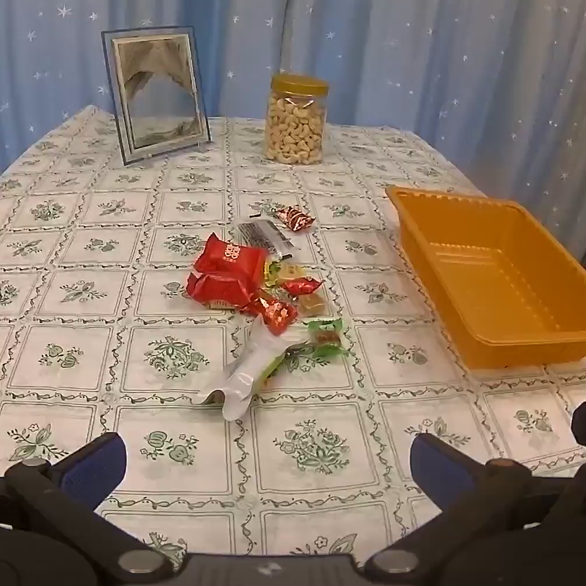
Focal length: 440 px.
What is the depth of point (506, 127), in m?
0.923
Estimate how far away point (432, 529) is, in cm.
6.8
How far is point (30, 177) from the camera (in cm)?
58.5
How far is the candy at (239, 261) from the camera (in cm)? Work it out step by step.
True span ≈ 6.3 cm
Endpoints: (202, 252), (263, 267)
Span in the image = √((263 - 202)² + (267 - 252)²) = 63 px
Depth = focal length · true span / span in the image = 440 · 6.3 / 63 = 44.0 cm
